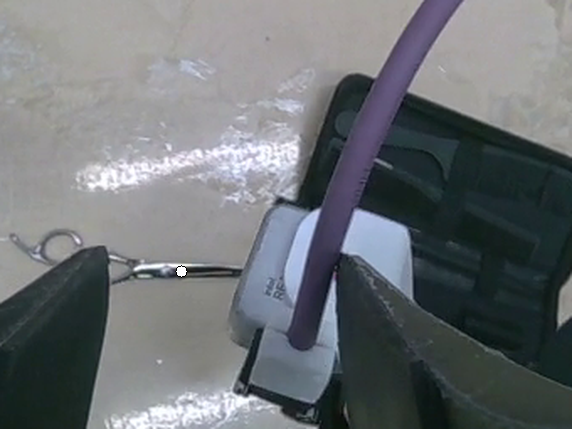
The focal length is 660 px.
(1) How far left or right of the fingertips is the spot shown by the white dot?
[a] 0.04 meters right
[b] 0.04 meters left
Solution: b
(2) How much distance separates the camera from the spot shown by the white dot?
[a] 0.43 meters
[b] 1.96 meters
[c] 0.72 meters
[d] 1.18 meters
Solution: a
